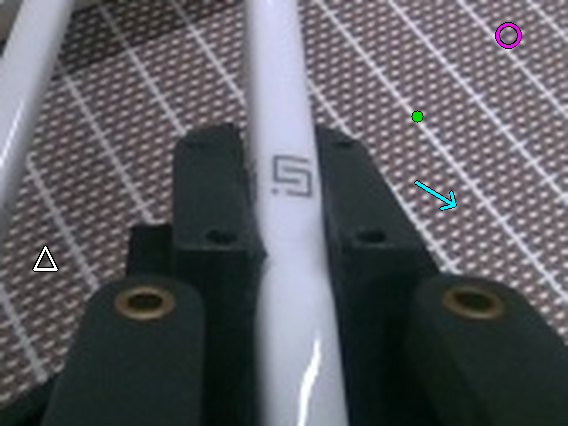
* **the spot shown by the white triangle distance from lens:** 11.2 cm
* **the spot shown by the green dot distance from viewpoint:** 13.6 cm
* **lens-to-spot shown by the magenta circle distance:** 14.7 cm
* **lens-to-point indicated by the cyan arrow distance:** 12.9 cm
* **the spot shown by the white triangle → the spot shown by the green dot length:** 7.0 cm
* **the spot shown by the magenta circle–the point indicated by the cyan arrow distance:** 4.1 cm
